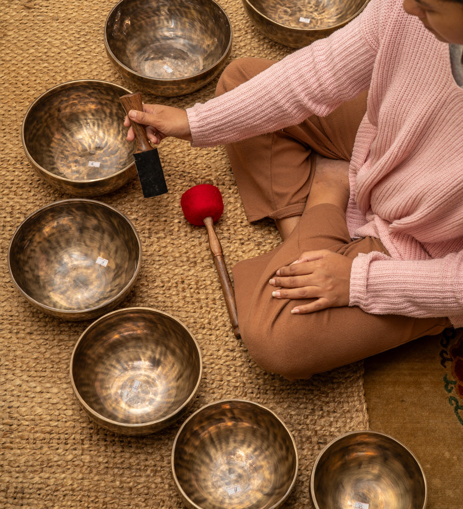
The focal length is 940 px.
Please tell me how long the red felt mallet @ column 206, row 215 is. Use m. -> 0.33
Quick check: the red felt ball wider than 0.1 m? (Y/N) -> N.
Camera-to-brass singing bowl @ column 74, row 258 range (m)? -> 1.94
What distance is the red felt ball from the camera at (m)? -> 1.94
